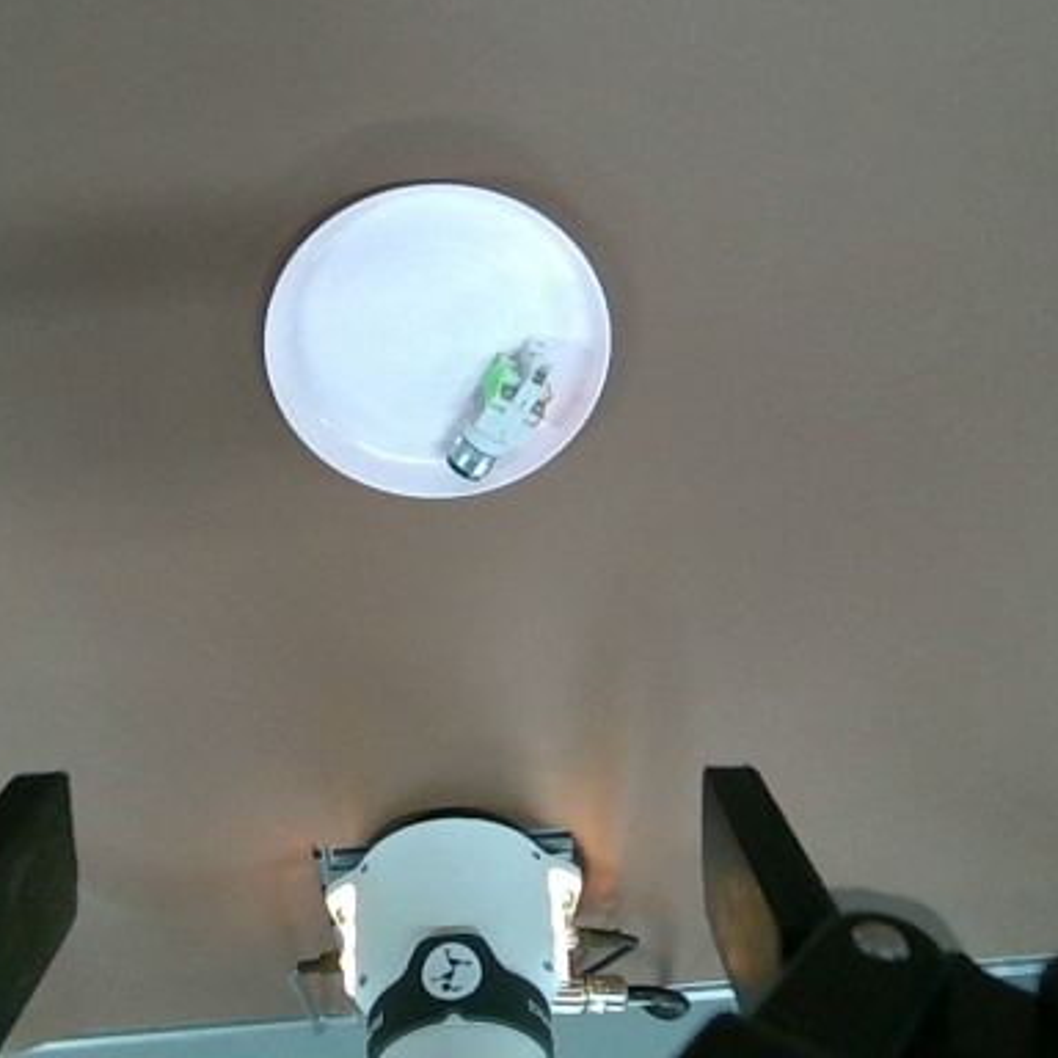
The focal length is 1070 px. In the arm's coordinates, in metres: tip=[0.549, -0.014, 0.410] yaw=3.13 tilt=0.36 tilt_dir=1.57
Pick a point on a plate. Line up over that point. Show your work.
Plate: at (417, 285)
Where the gripper would land: (420, 136)
Gap right in the picture ≈ -0.004 m
Gap up in the picture ≈ -0.078 m
Picture right, in the arm's axes = (cos(yaw), sin(yaw)) = (cos(3.13), sin(3.13)) = (-1.000, 0.012)
Picture up, in the arm's axes = (-sin(yaw), cos(yaw)) = (-0.012, -1.000)
Move = gap right · picture right + gap up · picture up = -0.004 · (-1.000, 0.012) + (-0.078) · (-0.012, -1.000) = (0.005, 0.078) m
Target = tip + move = (0.549, -0.014) + (0.005, 0.078) = (0.554, 0.064) m
Distance to move = √(0.005² + 0.078²) = 0.078 m
Lined up to begin with (within 0.02 m)? 0.078 ≥ 0.02, so no
